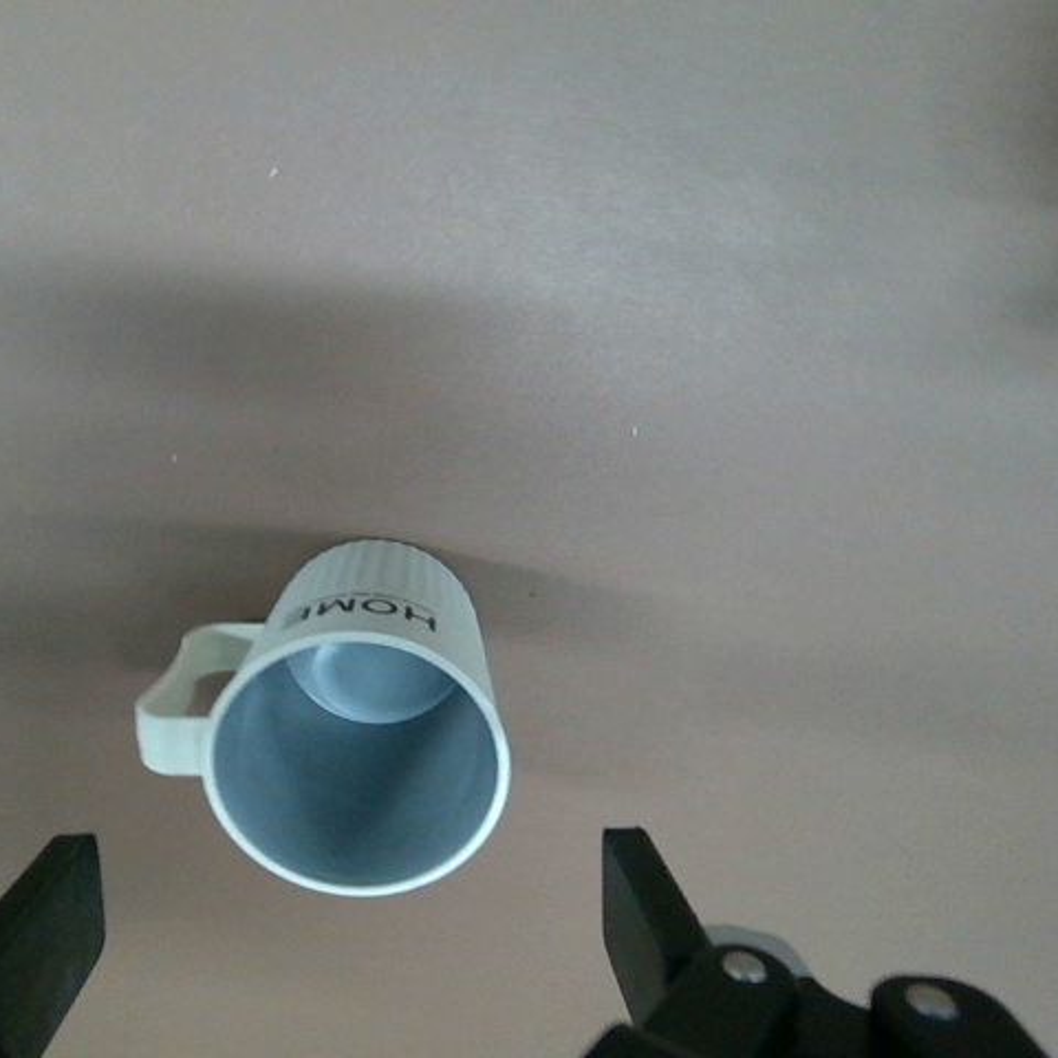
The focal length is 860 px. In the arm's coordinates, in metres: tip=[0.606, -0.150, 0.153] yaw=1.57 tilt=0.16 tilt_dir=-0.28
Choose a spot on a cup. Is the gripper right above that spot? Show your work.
Cup: at (355, 739)
Where the gripper would land: (395, 581)
Error right in the image ≈ -0.015 m
Error up in the image ≈ -0.058 m
Image right, in the arm's axes = (cos(yaw), sin(yaw)) = (cos(1.57), sin(1.57)) = (0.001, 1.000)
Image up, in the arm's axes = (-sin(yaw), cos(yaw)) = (-1.000, 0.001)
Move = error right * image right + error up * image up = -0.015 * (0.001, 1.000) + (-0.058) * (-1.000, 0.001) = (0.058, -0.015) m
Goal = tip + move = (0.606, -0.150) + (0.058, -0.015) = (0.664, -0.165) m
Distance to move = sqrt(0.058^2 + (-0.015)^2) = 0.060 m
Lined up (within 0.02 m)? 0.060 >= 0.02, so no
